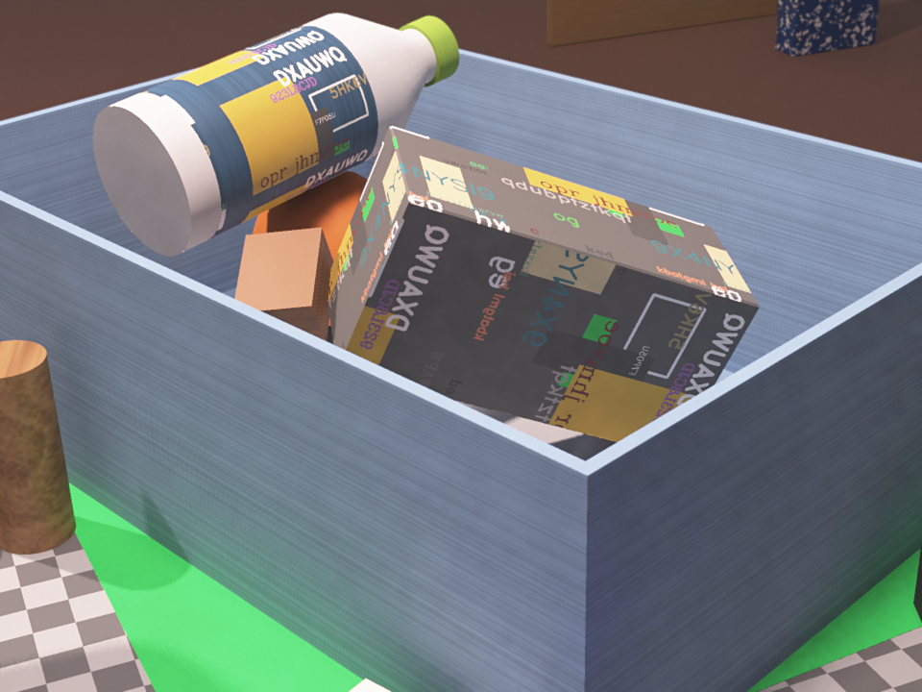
4.1 centimetres wide hole, the box at 532,291 pass or not
Write 1 for yes and 0 for no. Answer: 0
narrower than 3 centimetres, the bottle? Write 1 for yes and 0 for no. Answer: 0
What is the distance between the camera and the block at 288,278 in cm? Answer: about 55.7 centimetres
how long the box at 532,291 is in cm? Answer: about 15.3 centimetres
What distance is the box at 532,291 from the camera at in cm? Answer: about 52.7 centimetres
Estimate, in the real 3D scene, the distance from the block at 288,278 to the bottle at 262,125. Answer in cm. Answer: about 7.7 centimetres
what length is the bottle
Answer in cm. Answer: about 17.5 centimetres
